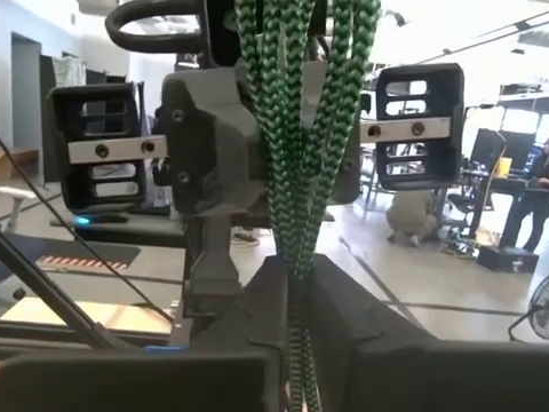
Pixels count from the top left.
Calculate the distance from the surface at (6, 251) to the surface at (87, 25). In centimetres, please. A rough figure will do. approximately 516 centimetres
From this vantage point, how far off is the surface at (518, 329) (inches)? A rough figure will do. approximately 106 inches
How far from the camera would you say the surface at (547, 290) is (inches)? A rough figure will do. approximately 100 inches
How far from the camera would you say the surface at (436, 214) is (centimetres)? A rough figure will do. approximately 446 centimetres
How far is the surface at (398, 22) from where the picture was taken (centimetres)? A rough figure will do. approximately 443 centimetres
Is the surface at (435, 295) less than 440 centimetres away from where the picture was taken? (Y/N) Y
